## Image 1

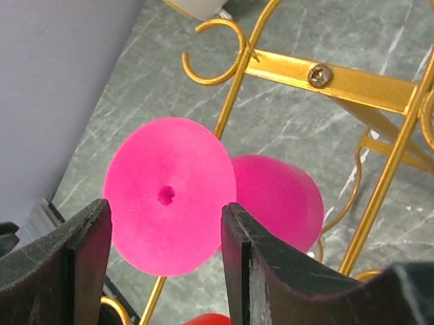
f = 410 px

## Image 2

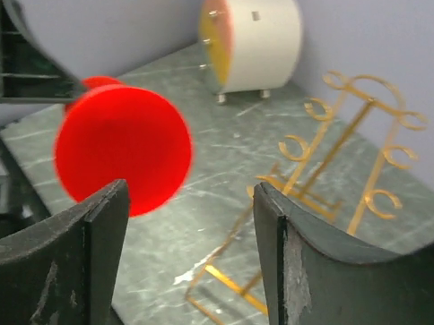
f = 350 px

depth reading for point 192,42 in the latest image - 107.0cm
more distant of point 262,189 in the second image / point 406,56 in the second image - point 406,56 in the second image
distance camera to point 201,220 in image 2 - 71.0cm
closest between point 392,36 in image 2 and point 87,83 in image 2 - point 87,83 in image 2
